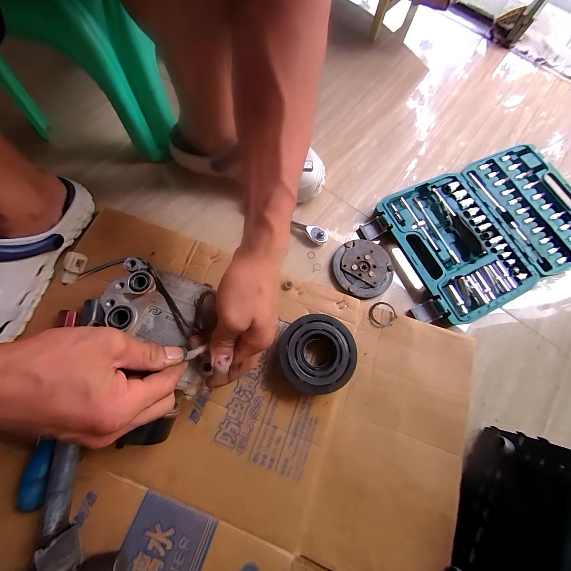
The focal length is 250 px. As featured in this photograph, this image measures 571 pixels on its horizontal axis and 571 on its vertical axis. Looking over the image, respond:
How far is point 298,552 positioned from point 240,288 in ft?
1.048

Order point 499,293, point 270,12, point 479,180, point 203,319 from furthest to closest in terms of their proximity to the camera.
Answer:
point 479,180, point 499,293, point 203,319, point 270,12

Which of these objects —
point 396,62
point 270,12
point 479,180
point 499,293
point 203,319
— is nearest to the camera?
point 270,12

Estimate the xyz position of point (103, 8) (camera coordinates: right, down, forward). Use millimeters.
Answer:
(-224, -340, 311)

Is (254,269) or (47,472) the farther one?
(47,472)

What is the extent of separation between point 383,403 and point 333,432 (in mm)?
78

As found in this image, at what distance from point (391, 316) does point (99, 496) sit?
0.440 metres

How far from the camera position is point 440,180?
46.7 centimetres

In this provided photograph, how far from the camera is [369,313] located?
0.392m

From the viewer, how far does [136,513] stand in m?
0.299

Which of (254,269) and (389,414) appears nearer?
(254,269)

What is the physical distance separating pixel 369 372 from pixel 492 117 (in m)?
0.625

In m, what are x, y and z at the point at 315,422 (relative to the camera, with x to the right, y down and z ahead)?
(0.041, 0.183, 0.339)

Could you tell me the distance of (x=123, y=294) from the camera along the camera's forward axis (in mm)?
265

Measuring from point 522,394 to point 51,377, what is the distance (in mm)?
554

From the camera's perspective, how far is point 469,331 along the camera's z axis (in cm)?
40.7

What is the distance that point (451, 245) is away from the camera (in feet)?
1.428

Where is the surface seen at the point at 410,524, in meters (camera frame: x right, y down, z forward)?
(0.148, 0.283, 0.299)

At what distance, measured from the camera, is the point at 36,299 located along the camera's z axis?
36.1 centimetres

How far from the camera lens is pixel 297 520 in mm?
303

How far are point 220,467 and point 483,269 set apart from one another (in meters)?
0.487

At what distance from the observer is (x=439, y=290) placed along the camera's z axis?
0.393 m

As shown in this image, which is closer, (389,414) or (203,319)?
(203,319)
